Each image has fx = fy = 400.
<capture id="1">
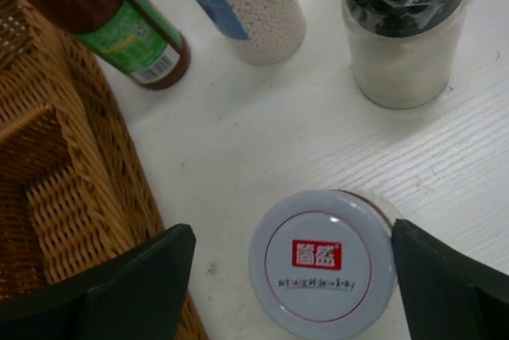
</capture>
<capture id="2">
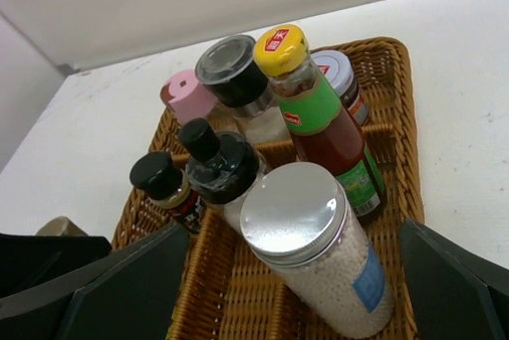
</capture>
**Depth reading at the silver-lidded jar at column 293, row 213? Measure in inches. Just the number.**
8.1

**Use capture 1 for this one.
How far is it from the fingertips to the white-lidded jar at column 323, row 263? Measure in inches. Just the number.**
0.8

